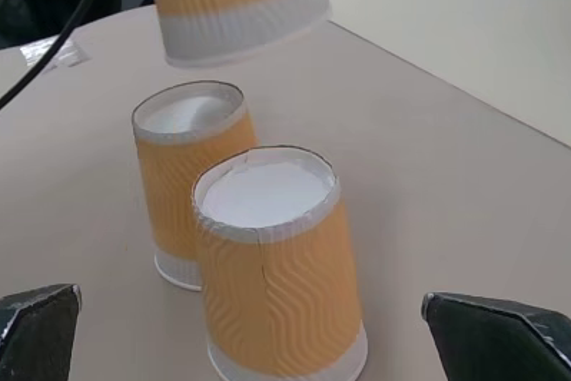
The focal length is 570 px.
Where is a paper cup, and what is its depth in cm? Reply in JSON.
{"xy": [274, 248], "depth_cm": 18.6}
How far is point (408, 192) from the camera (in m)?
0.325
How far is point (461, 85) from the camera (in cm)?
41.8
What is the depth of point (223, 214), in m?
0.194
